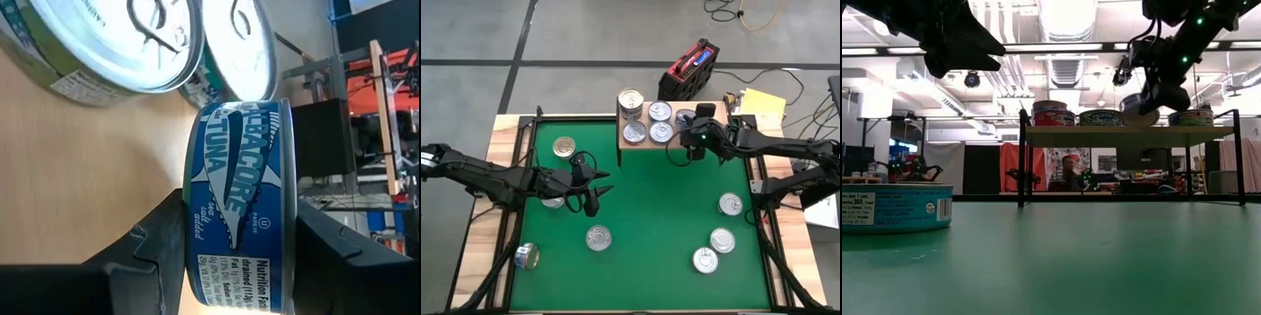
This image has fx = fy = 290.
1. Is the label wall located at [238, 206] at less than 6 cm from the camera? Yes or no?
No.
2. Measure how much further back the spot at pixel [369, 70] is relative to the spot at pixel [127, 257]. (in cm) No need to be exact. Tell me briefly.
Around 275 cm deeper.
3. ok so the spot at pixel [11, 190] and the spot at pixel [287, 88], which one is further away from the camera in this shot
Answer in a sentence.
The spot at pixel [287, 88] sits farther back.
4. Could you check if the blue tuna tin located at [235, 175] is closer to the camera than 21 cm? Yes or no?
Yes.
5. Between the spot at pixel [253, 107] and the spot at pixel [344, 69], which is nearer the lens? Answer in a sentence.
The spot at pixel [253, 107] is the nearer one.
